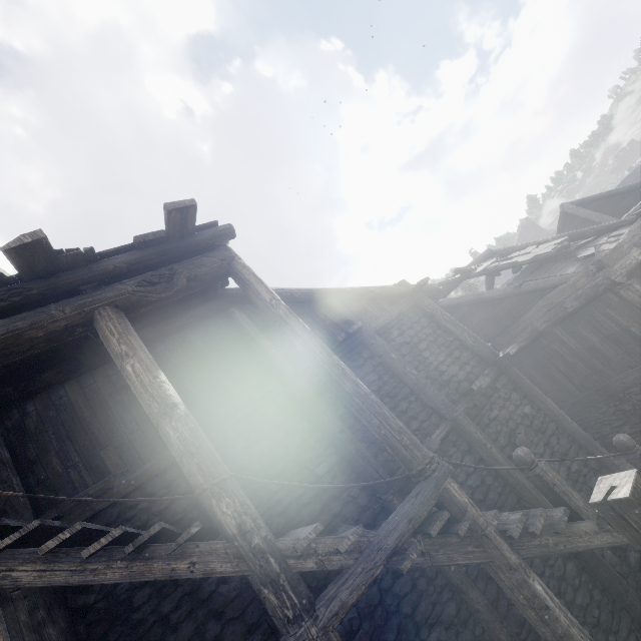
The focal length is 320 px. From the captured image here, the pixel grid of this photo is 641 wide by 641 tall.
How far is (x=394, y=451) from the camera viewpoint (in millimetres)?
4574

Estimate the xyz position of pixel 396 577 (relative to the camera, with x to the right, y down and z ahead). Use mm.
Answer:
(1284, 4362, 5441)

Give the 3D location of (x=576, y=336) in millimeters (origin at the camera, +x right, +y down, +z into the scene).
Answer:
(7766, 471, 9727)

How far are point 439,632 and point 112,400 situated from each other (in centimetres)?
686

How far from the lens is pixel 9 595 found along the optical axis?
135 inches

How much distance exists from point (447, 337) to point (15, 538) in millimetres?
8929

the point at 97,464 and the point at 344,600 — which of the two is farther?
the point at 97,464

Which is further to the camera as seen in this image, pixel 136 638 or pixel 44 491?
pixel 44 491

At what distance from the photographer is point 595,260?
927cm

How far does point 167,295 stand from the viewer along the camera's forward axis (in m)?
5.29

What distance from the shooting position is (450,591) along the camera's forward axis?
5.51 meters

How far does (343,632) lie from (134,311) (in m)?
5.91

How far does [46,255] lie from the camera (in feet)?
14.2

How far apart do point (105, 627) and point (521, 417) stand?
8.83m

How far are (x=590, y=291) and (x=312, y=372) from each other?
813 centimetres

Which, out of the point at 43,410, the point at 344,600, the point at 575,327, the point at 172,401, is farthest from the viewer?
the point at 575,327

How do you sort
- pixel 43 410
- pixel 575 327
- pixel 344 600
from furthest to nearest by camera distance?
1. pixel 575 327
2. pixel 43 410
3. pixel 344 600

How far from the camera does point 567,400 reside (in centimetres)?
1066

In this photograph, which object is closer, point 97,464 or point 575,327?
point 97,464

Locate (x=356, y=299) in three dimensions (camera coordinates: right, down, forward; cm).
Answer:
(101, -58, 908)

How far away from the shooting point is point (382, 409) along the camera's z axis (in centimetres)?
477

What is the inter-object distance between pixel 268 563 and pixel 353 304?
6.49 meters

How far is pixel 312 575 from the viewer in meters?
5.23
